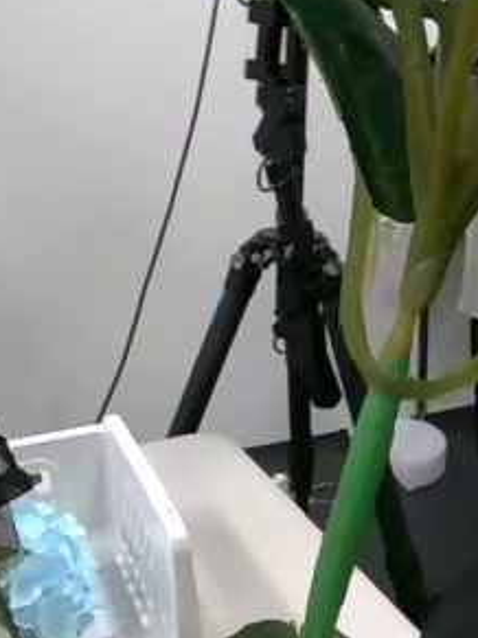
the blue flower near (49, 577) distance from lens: 67.8 centimeters
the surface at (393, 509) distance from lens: 120.8 centimeters
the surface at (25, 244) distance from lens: 199.0 centimeters
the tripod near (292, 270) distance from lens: 112.0 centimeters
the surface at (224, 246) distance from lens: 220.6 centimeters
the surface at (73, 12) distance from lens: 188.8 centimeters
